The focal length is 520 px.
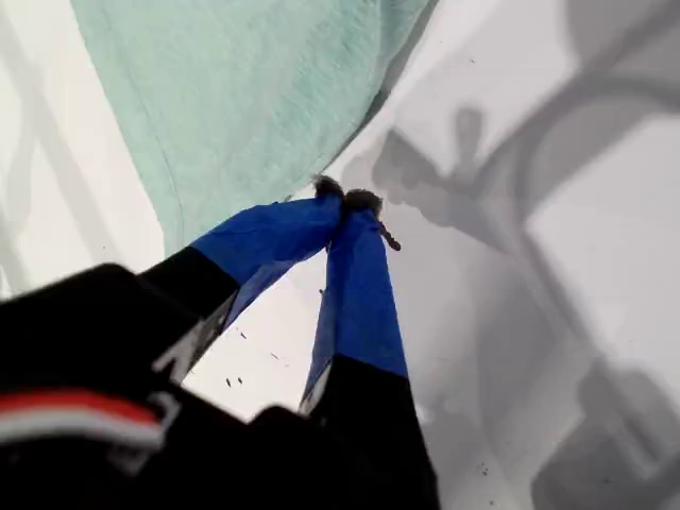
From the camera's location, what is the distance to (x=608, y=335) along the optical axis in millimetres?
161

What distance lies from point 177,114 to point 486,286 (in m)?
0.184

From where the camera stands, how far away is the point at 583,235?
159mm

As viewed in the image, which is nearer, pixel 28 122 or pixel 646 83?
pixel 646 83

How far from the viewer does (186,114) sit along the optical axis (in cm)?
26.9

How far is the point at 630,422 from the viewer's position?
162 mm

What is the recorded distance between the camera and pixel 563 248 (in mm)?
164

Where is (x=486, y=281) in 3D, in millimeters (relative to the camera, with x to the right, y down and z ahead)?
(52, 9, 183)

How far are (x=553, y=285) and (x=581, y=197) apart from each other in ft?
0.097

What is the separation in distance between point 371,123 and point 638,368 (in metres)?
0.121

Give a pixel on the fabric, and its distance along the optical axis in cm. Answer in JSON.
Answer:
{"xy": [244, 95], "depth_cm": 23.7}

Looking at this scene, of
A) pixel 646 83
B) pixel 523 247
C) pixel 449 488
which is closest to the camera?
pixel 646 83

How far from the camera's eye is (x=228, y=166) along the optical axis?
0.254 metres

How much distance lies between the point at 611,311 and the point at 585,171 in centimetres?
4.3

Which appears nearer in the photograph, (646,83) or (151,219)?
(646,83)

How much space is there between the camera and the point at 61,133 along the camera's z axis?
368 millimetres

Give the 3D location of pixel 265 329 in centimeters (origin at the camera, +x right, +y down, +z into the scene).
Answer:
(-3.6, 3.8, 26.5)

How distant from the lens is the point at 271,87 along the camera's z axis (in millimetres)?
225
